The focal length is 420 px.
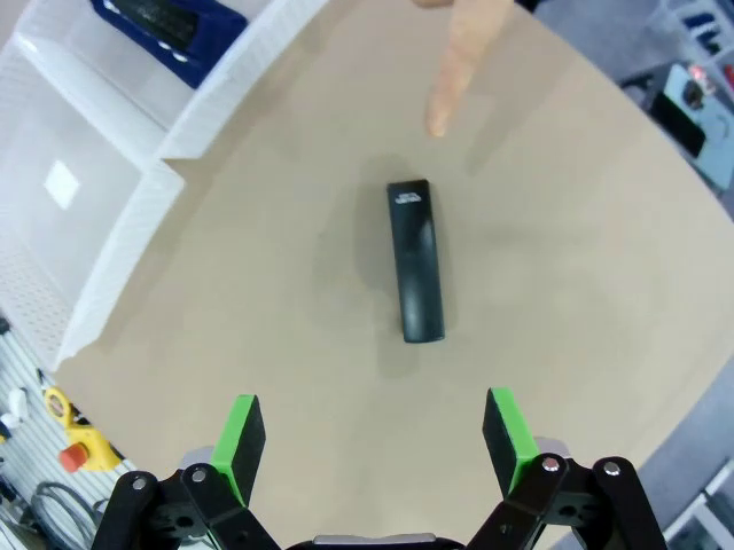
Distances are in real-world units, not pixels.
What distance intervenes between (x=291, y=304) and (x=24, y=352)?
59.6cm

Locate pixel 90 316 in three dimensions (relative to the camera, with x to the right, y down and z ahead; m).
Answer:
(-0.249, 0.030, 0.317)

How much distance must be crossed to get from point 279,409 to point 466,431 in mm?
164

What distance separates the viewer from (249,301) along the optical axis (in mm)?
341

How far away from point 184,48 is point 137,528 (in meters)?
0.294

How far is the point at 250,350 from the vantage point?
0.347 meters

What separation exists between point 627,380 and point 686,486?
5.311ft

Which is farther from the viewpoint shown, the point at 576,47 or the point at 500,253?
the point at 576,47

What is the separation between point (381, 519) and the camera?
360mm

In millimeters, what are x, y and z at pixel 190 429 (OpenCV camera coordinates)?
(-173, 143, 368)

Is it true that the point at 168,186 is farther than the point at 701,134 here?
No

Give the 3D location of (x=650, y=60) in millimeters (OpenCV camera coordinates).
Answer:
(971, -765, 1044)

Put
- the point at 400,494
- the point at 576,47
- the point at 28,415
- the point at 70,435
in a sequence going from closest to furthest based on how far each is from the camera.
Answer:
the point at 400,494
the point at 70,435
the point at 28,415
the point at 576,47

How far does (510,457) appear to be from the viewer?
103 mm

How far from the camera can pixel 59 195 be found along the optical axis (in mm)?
349

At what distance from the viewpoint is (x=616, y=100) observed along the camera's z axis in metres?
0.280

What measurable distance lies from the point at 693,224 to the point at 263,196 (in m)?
0.374

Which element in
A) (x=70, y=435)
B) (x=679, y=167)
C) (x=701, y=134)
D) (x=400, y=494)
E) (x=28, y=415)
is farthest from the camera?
(x=701, y=134)

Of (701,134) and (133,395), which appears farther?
(701,134)

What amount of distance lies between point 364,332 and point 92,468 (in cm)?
50.5

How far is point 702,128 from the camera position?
2.168ft

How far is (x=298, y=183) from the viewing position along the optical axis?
322 mm

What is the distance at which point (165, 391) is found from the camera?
0.365m
